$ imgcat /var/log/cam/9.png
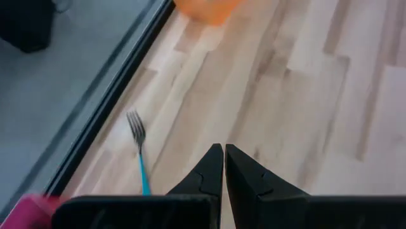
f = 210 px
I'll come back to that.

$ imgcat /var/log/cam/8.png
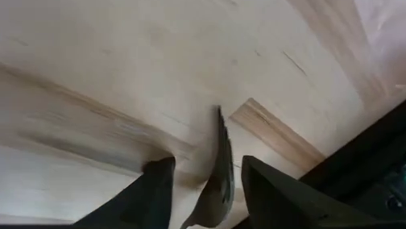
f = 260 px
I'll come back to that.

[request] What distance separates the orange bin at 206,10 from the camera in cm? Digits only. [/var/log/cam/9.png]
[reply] 38.2
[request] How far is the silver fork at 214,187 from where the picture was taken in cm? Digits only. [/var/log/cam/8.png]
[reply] 10.8
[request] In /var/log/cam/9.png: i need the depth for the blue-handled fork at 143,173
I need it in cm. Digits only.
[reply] 32.6
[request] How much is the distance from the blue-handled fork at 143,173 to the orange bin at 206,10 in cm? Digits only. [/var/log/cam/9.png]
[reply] 31.2
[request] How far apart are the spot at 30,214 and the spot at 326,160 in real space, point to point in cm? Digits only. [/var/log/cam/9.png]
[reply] 43.5
